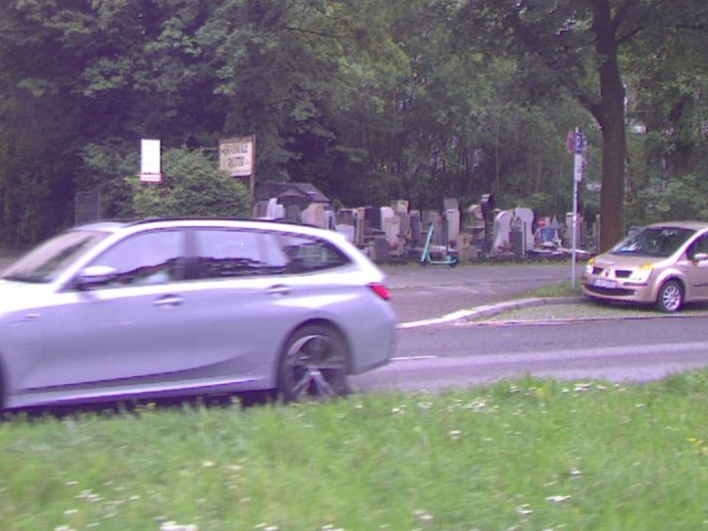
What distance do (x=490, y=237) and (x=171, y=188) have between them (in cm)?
1192

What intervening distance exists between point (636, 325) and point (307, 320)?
7888 millimetres

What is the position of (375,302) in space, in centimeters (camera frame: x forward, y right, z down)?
(817, 14, 28)

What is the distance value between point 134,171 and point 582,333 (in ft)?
44.8

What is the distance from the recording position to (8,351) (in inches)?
249

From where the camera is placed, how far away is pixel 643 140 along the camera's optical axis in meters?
43.6

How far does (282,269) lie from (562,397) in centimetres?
217

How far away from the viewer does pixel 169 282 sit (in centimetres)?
710

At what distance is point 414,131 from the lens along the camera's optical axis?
42.8m

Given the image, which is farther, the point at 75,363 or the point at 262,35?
the point at 262,35

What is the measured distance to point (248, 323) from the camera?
291 inches

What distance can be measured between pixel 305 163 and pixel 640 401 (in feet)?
103

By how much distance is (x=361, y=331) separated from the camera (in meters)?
8.15

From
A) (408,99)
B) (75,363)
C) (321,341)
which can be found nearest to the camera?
(75,363)

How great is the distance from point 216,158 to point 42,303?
68.4 feet

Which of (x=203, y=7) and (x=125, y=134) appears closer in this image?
(x=125, y=134)

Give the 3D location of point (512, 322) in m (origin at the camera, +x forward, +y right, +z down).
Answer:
(14.45, 2.10, 0.75)

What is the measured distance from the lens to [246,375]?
7396 millimetres

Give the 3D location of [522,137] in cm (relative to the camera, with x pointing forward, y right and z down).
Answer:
(4535, 715, -551)

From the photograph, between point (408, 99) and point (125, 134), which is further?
point (408, 99)

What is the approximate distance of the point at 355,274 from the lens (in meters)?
8.10

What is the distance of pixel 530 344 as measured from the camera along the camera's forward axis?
11.8 meters

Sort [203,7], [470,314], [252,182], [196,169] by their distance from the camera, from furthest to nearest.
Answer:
[203,7] > [252,182] > [196,169] > [470,314]
